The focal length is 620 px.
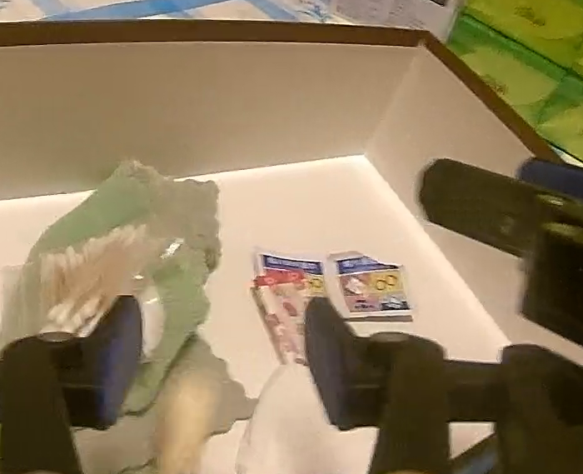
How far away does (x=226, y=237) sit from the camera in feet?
1.235

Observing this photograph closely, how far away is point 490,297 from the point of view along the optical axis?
0.404 meters

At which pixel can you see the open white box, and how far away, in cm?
(161,98), 33.2 cm

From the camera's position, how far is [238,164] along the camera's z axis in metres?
0.413

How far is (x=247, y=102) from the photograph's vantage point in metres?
0.371

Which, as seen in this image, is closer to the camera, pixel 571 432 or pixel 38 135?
pixel 571 432

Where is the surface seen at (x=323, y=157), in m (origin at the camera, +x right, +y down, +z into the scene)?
(0.024, -0.059, 0.459)

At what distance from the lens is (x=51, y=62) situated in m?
0.275

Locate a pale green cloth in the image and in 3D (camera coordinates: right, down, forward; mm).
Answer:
(177,273), at (-53, 17, 287)

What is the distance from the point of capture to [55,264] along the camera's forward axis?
26.8 centimetres

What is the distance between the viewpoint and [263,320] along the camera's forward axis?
0.344 meters

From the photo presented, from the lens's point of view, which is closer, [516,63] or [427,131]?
[427,131]

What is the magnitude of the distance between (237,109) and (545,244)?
28.2 cm

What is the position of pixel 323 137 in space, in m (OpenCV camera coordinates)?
(0.023, -0.070, 0.439)

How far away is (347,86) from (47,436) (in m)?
0.365

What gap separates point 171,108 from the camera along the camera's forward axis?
341mm

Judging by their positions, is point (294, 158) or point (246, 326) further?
point (294, 158)

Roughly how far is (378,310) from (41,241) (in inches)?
7.88

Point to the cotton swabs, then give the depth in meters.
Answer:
(86,273), 0.260 meters

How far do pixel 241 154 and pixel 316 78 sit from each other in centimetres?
7.0
